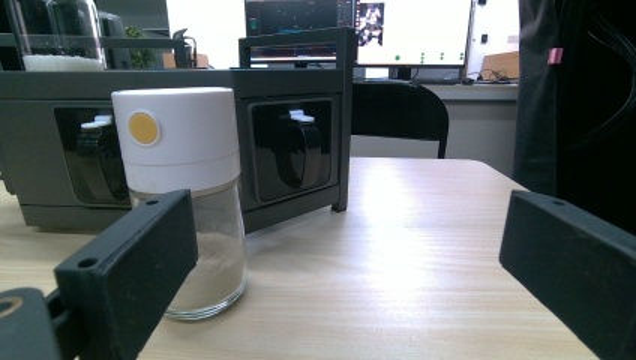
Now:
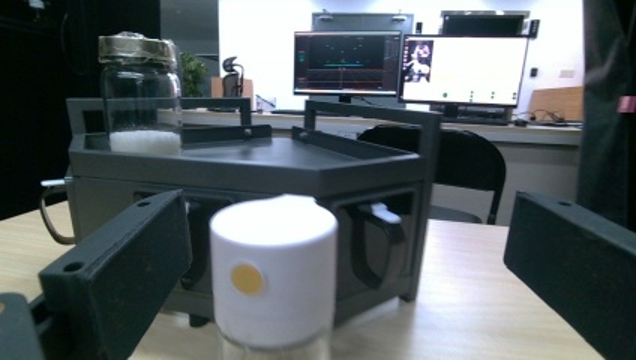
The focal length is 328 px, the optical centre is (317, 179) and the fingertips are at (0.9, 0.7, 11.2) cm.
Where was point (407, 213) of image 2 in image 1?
[327, 124]
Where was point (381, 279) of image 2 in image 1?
[302, 177]
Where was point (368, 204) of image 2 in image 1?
[286, 111]
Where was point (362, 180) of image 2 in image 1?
[277, 85]
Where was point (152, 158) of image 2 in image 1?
[71, 72]
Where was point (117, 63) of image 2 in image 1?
out of view
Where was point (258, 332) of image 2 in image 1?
[161, 179]
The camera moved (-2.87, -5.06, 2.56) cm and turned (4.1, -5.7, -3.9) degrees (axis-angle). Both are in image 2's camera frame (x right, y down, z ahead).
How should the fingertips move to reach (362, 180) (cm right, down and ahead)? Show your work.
Match in image 1: (277, 85)
Lens distortion: small
With the camera's turn undone = (277, 85) rotated by (-4.1, 5.7, 3.9) degrees = (316, 109)
Disparity in y = 109 - 180 = -71 px
Pixels from centre = 109 - 179 = -70 px
Depth = (focal length * move down - pixels from centre * move ahead) / disparity = (328 * (-5.06) - (-70) * 2.56) / (-71) = (-1659.68 - (-179.2)) / (-71) = -1480.48 / (-71) = 20.9 cm
Right of the camera = (x - centre x) * depth / focal length = (362 - 317) * 20.9 / 328 = 2.9 cm
Down from the camera = (y - centre y) * depth / focal length = (180 - 179) * 20.9 / 328 = 0.1 cm
From the fingertips = (right, down, depth) - fingertips = (2.9, 0.1, 20.9) - (0.9, 0.7, 11.2) = (2.0, -0.6, 9.7) cm
Would closing now pinch that exact spot? no
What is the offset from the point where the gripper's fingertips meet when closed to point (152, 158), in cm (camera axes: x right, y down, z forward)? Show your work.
Match in image 1: (71, 72)
Lens distortion: small
With the camera's turn undone = (71, 72) rotated by (-4.1, 5.7, 3.9) degrees = (129, 89)
Disparity in y = 89 - 158 = -69 px
Pixels from centre = 89 - 179 = -90 px
Depth = (focal length * move down - pixels from centre * move ahead) / disparity = (328 * (-5.06) - (-90) * 2.56) / (-69) = (-1659.68 - (-230.4)) / (-69) = -1429.28 / (-69) = 20.7 cm
Right of the camera = (x - centre x) * depth / focal length = (152 - 317) * 20.7 / 328 = -10.4 cm
Down from the camera = (y - centre y) * depth / focal length = (158 - 179) * 20.7 / 328 = -1.3 cm
From the fingertips = (right, down, depth) - fingertips = (-10.4, -1.3, 20.7) - (0.9, 0.7, 11.2) = (-11.3, -2.0, 9.5) cm
Would closing now pinch that exact spot? no
